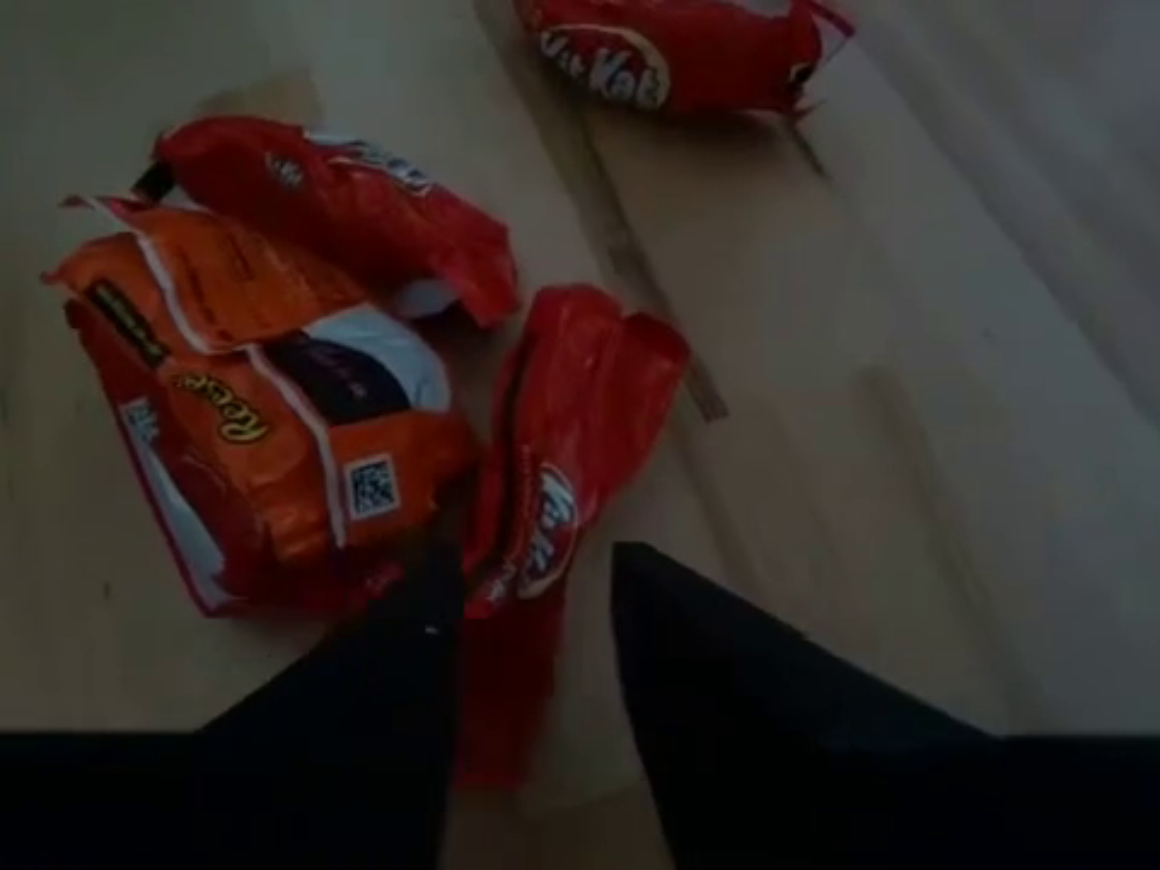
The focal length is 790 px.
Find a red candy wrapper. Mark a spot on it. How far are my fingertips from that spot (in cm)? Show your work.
Where the fingertips would meet: pixel (544, 573), depth ≈ 10.9 cm
Red candy wrapper: pixel (682, 59), depth ≈ 14.8 cm
Ahead = object depth − fingertip depth = 14.8 − 10.9 = 3.9 cm
Right of the fingertips ≈ 3.0 cm
Down from the fingertips ≈ -9.1 cm
Total distance = √(ahead² + right² + down²) = √(3.9² + 3.0² + (-9.1)²) = 10.3 cm
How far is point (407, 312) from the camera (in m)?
0.141
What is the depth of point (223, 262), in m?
0.129
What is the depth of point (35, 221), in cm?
18.6
